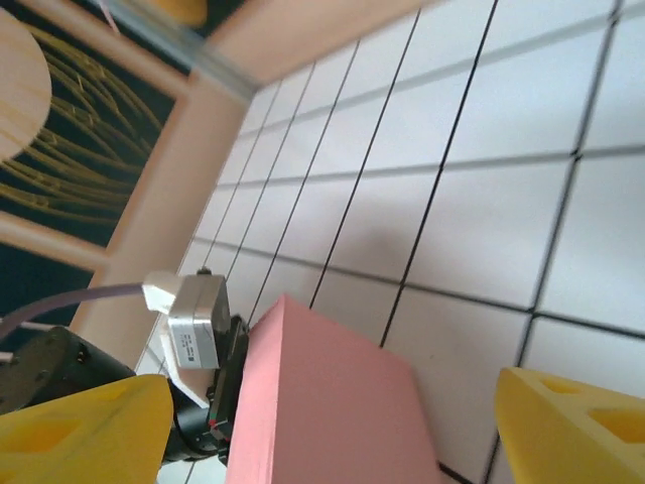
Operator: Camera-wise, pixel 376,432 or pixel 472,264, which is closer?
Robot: pixel 376,432
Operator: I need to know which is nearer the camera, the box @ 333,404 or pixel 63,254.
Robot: box @ 333,404
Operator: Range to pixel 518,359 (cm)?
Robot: 22.1
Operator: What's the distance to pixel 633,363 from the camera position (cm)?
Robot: 18.2
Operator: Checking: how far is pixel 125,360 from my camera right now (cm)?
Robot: 72.6
